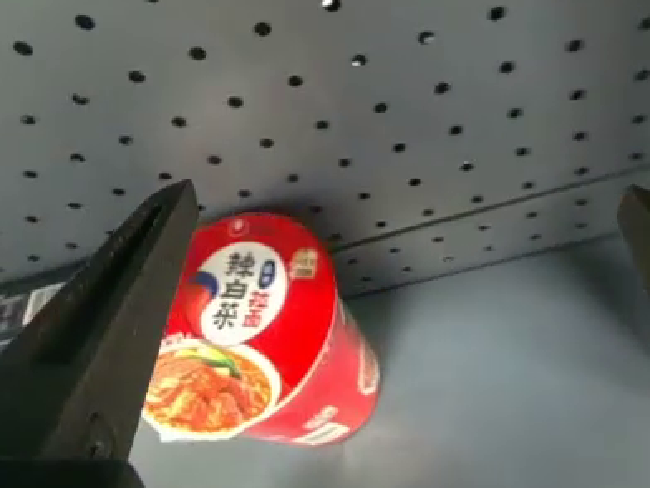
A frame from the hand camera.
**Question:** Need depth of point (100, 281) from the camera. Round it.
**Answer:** Approximately 10 centimeters.

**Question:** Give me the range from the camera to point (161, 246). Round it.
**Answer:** Approximately 11 centimeters.

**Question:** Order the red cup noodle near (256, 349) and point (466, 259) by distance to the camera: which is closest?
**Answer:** The red cup noodle near (256, 349).

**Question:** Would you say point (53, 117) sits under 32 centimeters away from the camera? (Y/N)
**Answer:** Y.

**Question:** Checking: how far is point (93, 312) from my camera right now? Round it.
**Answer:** Approximately 9 centimeters.

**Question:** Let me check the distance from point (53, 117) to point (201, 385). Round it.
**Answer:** Approximately 12 centimeters.

